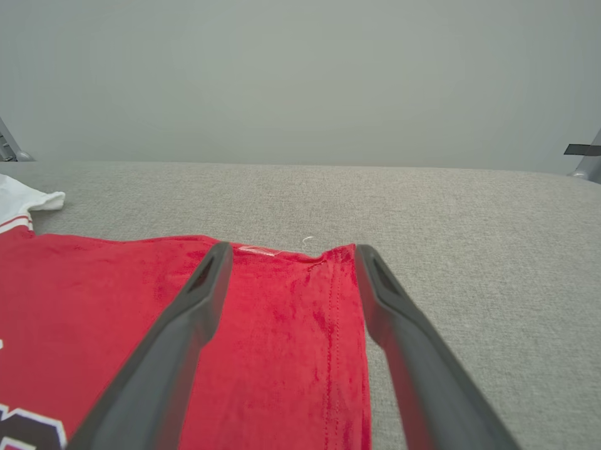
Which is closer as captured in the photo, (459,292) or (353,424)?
(353,424)

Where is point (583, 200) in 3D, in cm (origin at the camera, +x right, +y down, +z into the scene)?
(27.9, -2.4, 31.1)

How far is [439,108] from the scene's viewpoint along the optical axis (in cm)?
51.6

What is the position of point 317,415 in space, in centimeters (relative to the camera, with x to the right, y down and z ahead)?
(0.8, 9.5, 15.3)

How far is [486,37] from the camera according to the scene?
1.463ft

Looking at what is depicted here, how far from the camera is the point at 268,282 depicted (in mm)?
212

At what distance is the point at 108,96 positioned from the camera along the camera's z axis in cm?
56.4

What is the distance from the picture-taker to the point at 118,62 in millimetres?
519

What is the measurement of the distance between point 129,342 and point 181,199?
15.8cm

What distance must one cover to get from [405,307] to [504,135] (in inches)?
22.85

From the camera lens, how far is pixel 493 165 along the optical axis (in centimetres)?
57.1

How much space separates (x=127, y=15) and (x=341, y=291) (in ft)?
1.829

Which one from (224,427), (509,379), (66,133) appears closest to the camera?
(224,427)

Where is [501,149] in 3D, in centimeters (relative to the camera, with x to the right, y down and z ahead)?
(34.9, -13.2, 55.2)

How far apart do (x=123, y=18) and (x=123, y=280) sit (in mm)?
485

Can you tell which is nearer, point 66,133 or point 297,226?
point 297,226

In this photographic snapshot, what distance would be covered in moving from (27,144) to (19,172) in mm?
435

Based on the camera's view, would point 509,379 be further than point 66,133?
No

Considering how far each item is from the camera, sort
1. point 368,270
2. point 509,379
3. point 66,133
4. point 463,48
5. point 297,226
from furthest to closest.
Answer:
point 66,133
point 463,48
point 297,226
point 509,379
point 368,270

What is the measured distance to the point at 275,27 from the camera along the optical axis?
18.10 inches

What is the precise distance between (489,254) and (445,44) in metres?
0.364

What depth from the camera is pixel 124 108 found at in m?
0.576

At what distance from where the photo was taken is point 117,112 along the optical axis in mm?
584
